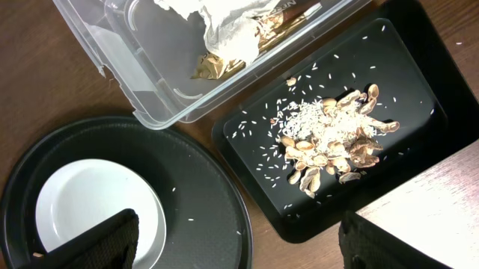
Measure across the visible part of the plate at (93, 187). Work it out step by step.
True size ≈ 18.5 cm
Edge pixels: (38, 198), (164, 222)
Size in pixels = √((164 − 38)² + (222 − 198)²) = 128 px
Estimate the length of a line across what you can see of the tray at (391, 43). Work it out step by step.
True size ≈ 28.3 cm
Edge pixels: (243, 183), (451, 59)
Size in pixels = √((451 − 243)² + (183 − 59)²) = 242 px
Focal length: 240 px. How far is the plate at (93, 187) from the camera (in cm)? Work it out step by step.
Distance from the camera = focal length × true size ÷ size in pixels = 240 × 18.5 ÷ 128 = 34.7 cm
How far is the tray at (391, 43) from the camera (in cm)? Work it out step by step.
Distance from the camera = focal length × true size ÷ size in pixels = 240 × 28.3 ÷ 242 = 28.1 cm
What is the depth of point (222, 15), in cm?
27.9
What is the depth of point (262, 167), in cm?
32.7
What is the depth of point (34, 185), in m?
0.35
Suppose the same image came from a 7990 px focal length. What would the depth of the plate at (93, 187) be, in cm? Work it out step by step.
Distance from the camera = focal length × true size ÷ size in pixels = 7990 × 18.5 ÷ 128 = 1154.8 cm
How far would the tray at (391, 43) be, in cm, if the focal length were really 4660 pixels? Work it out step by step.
Distance from the camera = focal length × true size ÷ size in pixels = 4660 × 28.3 ÷ 242 = 545.0 cm
